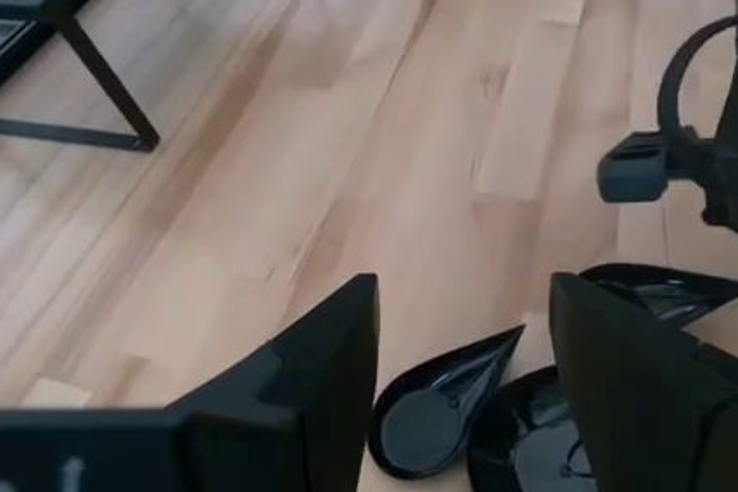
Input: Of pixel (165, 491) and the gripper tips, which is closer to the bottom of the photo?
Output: Pixel (165, 491) is nearer the bottom of the photo than the gripper tips.
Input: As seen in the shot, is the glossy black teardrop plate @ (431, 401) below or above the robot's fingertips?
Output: In the shot, the glossy black teardrop plate @ (431, 401) is below the robot's fingertips.
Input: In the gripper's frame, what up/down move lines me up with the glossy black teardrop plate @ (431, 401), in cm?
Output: The up/down move of the end effector in its own frame that lines it up with the glossy black teardrop plate @ (431, 401) is 13.6cm down.
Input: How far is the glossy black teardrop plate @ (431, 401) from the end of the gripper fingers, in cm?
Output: The fingertips are 19.4cm from the glossy black teardrop plate @ (431, 401).
